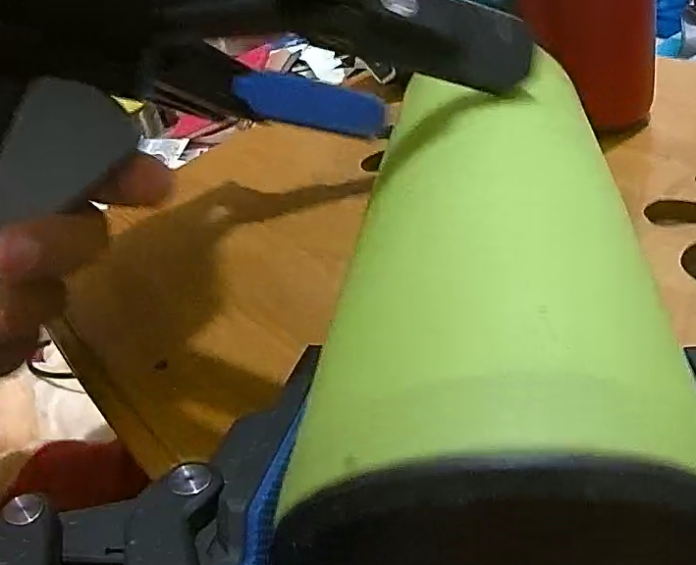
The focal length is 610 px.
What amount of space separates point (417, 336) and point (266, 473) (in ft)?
0.105

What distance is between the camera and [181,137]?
93.3 cm

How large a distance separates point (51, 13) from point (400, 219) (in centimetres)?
8.4

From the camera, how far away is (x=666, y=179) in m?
0.202

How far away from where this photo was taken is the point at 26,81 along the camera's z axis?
0.124 meters

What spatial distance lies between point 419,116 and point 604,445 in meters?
0.101

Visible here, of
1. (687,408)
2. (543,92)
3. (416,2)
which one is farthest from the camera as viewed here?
(543,92)

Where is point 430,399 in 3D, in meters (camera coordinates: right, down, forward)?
(0.009, 0.013, 0.067)

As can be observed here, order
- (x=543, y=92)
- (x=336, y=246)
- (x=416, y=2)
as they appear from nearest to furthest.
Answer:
(x=416, y=2), (x=543, y=92), (x=336, y=246)

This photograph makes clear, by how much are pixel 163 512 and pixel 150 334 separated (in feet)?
0.404

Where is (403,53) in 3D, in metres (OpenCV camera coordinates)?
(0.010, -0.047, 0.118)

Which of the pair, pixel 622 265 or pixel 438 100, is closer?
pixel 622 265

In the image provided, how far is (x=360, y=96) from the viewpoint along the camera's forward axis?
0.740ft

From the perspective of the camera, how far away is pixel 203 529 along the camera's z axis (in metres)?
0.080

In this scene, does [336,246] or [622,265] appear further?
[336,246]

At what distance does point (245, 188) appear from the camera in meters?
0.262

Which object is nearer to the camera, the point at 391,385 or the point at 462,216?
the point at 391,385

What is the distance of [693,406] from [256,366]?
12.5cm

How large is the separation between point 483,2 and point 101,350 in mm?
252

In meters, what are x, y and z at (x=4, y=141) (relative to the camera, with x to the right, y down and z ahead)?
(-0.084, -0.029, 0.126)

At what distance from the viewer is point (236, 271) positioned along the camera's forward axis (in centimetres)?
21.4

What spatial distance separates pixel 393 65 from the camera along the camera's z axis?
0.395ft

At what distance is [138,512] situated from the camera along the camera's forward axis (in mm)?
79
